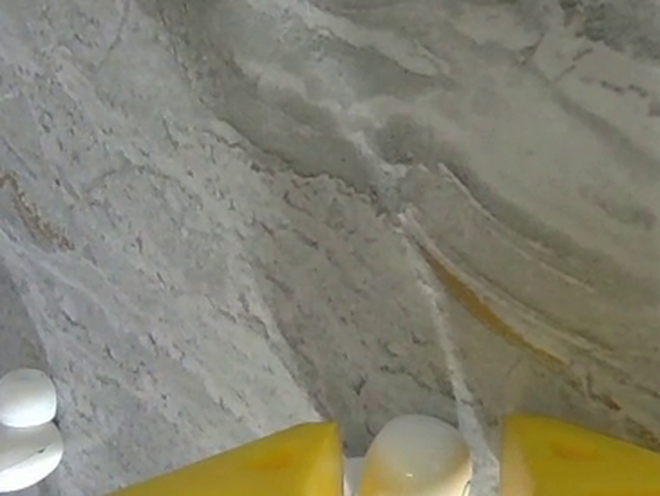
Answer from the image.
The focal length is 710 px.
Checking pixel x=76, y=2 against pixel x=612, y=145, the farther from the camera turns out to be pixel x=76, y=2.
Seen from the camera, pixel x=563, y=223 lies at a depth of three inches.
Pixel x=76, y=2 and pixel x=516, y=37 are three inches apart.
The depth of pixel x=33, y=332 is six inches.
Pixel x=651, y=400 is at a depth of three inches.
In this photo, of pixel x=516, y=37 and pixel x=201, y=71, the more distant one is pixel x=201, y=71.
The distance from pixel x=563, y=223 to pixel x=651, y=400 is one inch.
